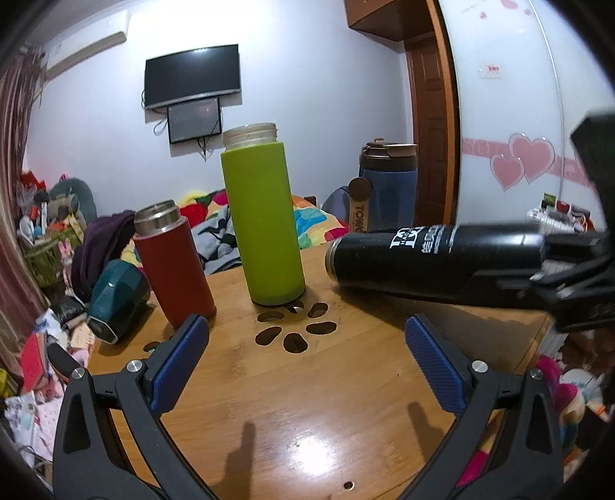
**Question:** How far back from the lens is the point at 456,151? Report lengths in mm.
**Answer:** 1271 mm

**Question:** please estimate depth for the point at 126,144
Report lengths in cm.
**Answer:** 125.7 cm

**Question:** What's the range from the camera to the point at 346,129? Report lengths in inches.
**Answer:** 80.0 in

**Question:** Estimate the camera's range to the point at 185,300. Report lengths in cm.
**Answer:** 20.8 cm

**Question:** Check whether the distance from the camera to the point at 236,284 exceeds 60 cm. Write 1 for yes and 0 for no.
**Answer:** 0

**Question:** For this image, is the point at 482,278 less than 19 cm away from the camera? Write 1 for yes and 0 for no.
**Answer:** 1

